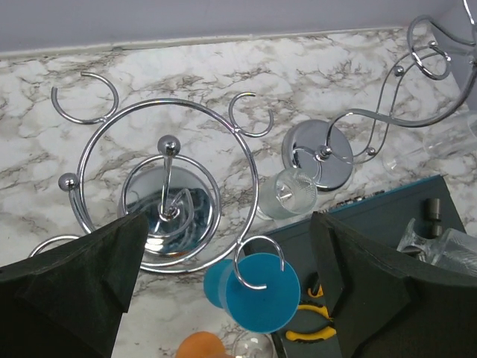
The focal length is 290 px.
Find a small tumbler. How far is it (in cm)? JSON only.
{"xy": [288, 194], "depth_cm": 45.5}
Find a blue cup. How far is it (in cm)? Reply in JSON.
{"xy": [262, 311], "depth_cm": 33.4}
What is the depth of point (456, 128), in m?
0.709
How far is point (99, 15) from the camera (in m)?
0.455
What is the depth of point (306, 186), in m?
0.444
